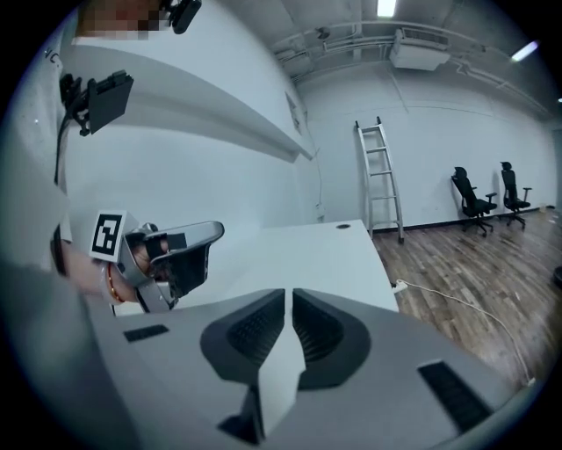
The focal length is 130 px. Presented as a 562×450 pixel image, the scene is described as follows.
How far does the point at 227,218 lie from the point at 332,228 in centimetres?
51.5

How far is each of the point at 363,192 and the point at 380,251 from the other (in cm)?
101.3

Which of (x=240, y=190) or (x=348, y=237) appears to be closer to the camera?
(x=348, y=237)

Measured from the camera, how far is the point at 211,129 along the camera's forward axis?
54.7 cm

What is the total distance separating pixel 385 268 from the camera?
1237mm

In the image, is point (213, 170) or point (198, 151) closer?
point (198, 151)

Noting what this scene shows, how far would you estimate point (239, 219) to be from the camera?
2.323ft

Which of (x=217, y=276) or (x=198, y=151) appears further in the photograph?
(x=198, y=151)

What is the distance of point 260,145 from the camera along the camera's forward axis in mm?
958

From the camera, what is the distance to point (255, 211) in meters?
0.85

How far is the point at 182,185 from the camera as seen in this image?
43.1cm

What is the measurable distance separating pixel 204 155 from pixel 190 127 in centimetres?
14.7

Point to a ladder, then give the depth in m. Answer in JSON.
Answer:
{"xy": [381, 176], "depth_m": 1.820}

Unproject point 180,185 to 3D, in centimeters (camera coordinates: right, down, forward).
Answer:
(-39.6, -14.1, 42.4)

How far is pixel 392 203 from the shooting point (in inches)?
73.25

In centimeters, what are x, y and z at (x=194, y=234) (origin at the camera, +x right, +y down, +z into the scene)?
(-12.0, 1.7, 15.9)

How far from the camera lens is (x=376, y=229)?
82.22 inches

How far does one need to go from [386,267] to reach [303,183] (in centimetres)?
149.6
